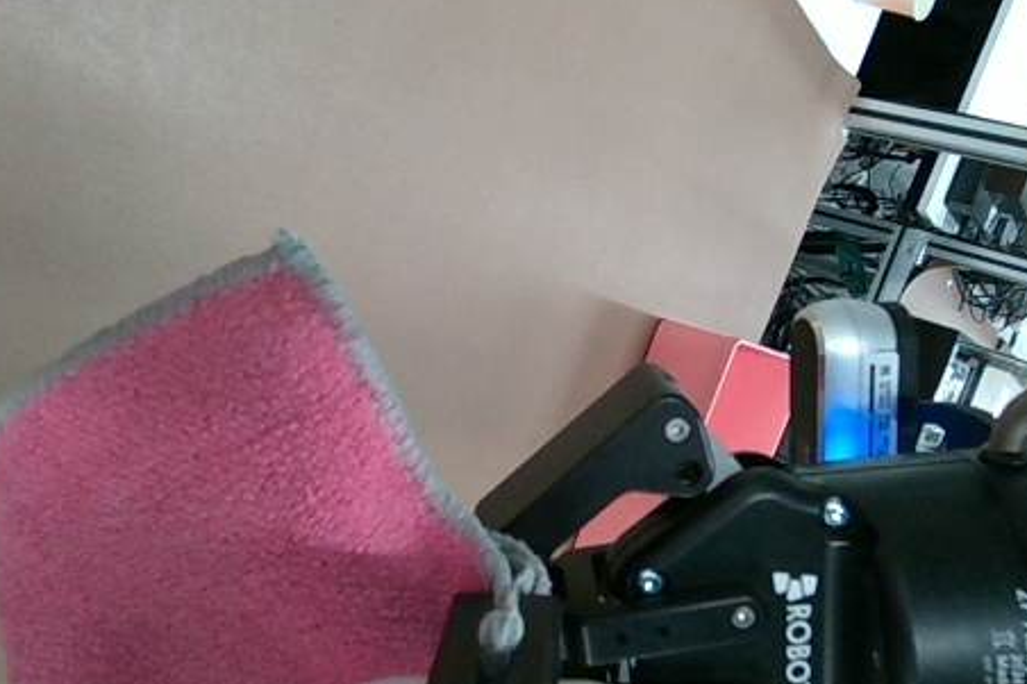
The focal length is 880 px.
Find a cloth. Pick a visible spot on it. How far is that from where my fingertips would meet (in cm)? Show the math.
Where the fingertips would meet: at (504, 679), depth ≈ 16.4 cm
Cloth: at (212, 541), depth ≈ 17.9 cm
Forward = object depth - fingertip depth = 17.9 - 16.4 = 1.5 cm
Right of the fingertips ≈ -6.0 cm
Down from the fingertips ≈ -2.2 cm
Distance = √(forward² + right² + down²) = √(1.5² + (-6.0)² + (-2.2)²) = 6.6 cm
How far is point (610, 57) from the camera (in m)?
0.773
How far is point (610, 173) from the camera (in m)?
0.831
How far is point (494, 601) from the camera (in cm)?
15.8
